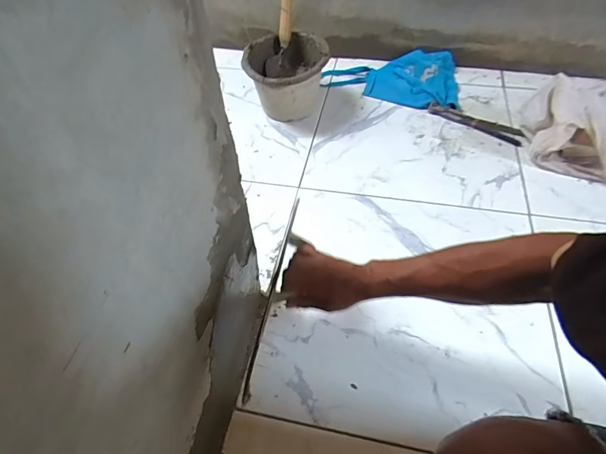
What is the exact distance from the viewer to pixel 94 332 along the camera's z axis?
250 millimetres

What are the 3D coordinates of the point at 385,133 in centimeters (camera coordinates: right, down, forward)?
(21.6, -24.7, 103.1)

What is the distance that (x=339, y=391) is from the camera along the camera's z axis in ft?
2.013

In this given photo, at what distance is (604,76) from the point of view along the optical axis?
119.0 cm

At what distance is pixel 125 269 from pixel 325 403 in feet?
1.440

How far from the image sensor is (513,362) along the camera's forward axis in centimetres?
64.0

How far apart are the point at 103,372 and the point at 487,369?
58.7cm

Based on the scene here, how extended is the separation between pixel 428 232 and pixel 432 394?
1.108 feet

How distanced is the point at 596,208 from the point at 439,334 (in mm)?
499

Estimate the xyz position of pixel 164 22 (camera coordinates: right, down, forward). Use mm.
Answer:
(-103, -152, 289)

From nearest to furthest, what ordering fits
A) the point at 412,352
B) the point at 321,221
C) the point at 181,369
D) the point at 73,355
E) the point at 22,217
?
the point at 22,217 < the point at 73,355 < the point at 181,369 < the point at 412,352 < the point at 321,221

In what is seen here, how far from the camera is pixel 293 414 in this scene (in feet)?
1.940

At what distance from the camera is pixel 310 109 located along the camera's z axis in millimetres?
1065

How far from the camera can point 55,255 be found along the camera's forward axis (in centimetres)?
20.9

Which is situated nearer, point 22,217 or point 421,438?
point 22,217

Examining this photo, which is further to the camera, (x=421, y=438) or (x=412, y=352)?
(x=412, y=352)

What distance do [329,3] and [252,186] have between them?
2.142 feet

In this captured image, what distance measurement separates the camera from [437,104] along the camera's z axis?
3.579 feet

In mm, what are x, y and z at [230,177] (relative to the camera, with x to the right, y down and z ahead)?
(-88, -59, 466)

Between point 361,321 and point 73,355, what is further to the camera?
point 361,321

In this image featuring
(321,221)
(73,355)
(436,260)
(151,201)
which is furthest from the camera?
(321,221)

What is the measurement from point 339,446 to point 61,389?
0.446 meters

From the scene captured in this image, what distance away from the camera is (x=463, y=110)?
1108mm
